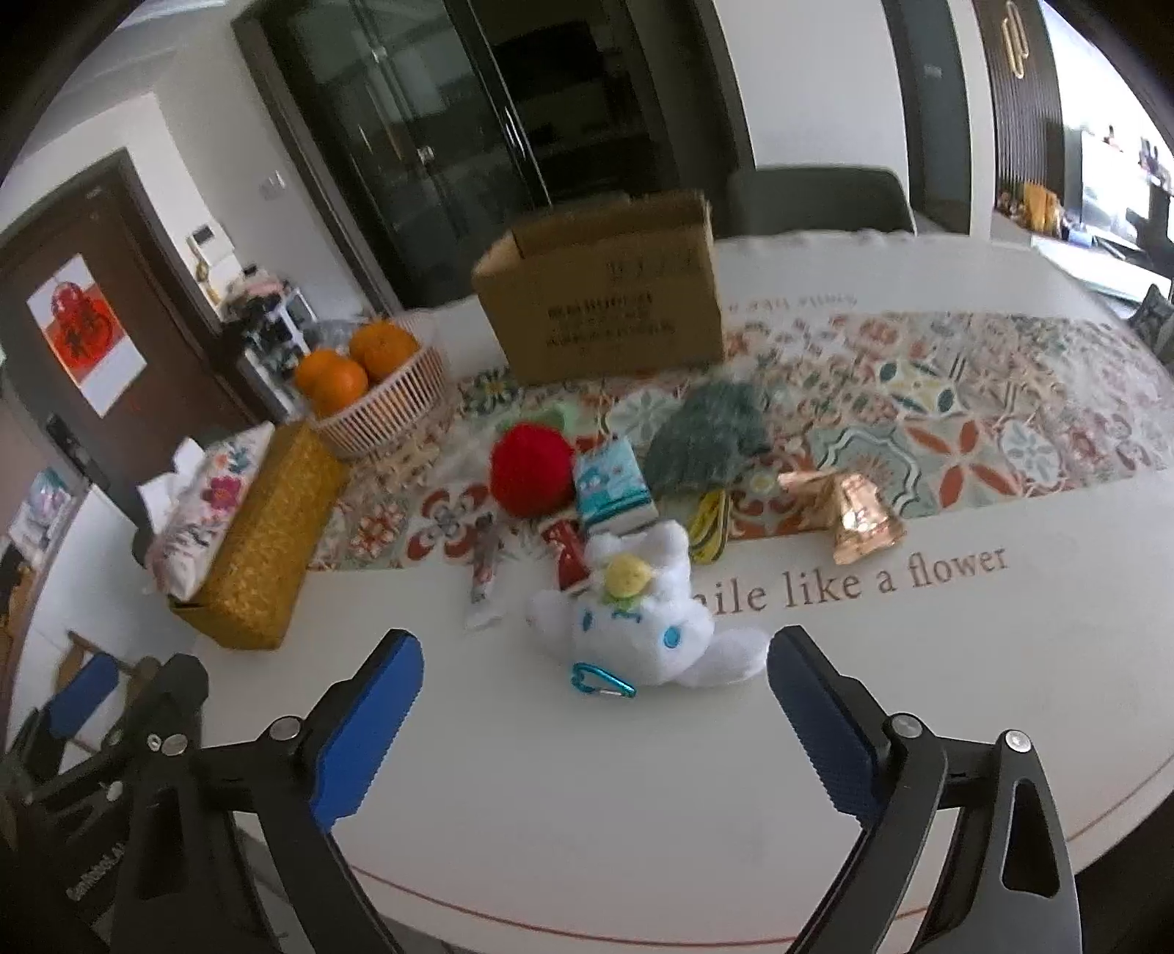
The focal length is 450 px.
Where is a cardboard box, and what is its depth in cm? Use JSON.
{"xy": [610, 301], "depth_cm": 39.1}
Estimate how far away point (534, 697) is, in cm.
27.7
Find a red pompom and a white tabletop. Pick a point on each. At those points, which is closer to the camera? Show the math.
Red pompom: pixel (530, 470), depth ≈ 34.3 cm
White tabletop: pixel (588, 771), depth ≈ 23.7 cm
Depths: 23.7 < 34.3
Closer: white tabletop
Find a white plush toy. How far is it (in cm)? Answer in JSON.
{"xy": [646, 617], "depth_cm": 23.5}
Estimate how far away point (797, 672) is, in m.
0.09
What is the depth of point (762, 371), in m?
0.41
